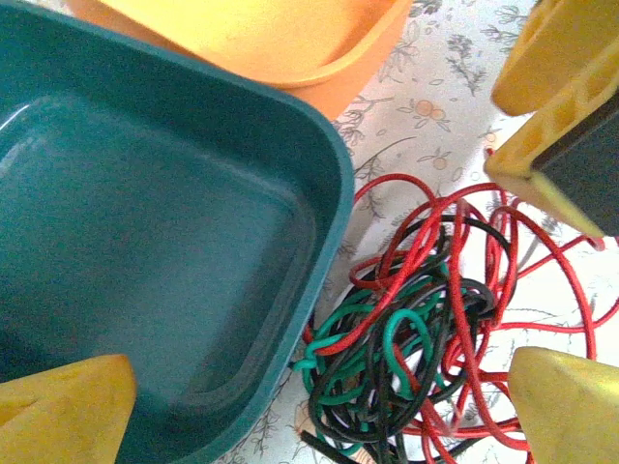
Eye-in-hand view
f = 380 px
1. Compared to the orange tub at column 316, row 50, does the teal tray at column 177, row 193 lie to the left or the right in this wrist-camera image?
Left.
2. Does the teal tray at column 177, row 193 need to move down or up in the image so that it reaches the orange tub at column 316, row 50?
Up.
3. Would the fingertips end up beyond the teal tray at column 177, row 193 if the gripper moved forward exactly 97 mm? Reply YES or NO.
NO.
